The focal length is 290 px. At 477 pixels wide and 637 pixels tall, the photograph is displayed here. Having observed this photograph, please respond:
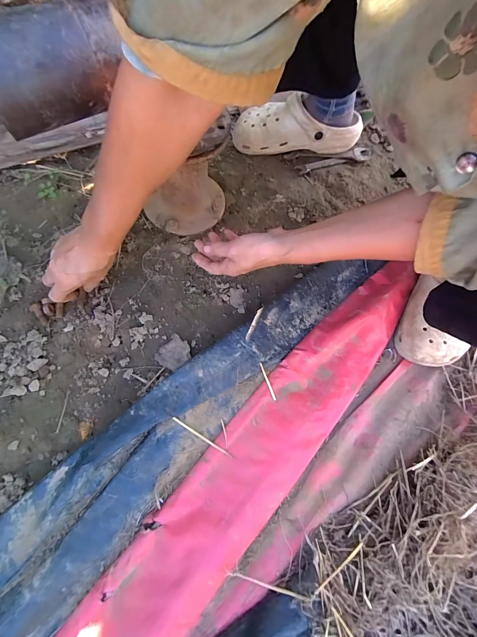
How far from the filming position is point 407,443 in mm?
423

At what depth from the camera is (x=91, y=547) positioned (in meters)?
0.34

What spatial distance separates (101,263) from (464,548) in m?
0.56

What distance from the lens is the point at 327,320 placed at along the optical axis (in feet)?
1.54

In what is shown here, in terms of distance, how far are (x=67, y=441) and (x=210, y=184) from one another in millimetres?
493

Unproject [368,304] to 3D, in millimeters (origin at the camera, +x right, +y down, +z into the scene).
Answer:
(207, -23, 463)

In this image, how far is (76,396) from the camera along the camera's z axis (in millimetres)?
415

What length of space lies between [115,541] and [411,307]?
1.730ft

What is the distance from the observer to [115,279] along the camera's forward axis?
481mm

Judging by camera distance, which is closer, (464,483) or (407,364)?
(464,483)

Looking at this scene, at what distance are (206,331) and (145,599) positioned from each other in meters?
0.33

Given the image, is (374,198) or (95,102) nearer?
(95,102)

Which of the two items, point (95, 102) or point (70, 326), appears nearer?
point (95, 102)

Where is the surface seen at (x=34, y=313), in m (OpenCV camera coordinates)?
(-0.309, -0.008, 0.439)

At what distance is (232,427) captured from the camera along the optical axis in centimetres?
40.5

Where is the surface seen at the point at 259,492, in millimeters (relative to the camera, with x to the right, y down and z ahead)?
(27, 223, 370)

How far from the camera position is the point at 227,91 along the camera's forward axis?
213mm

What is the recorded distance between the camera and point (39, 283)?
1.518 ft

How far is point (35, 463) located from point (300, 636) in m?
0.37

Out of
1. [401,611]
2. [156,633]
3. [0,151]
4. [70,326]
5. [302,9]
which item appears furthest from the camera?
[0,151]

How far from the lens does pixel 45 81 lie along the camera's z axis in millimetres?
263

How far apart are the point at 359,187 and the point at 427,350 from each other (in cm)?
36.0

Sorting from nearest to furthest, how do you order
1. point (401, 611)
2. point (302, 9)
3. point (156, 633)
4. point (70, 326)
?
point (302, 9)
point (156, 633)
point (401, 611)
point (70, 326)
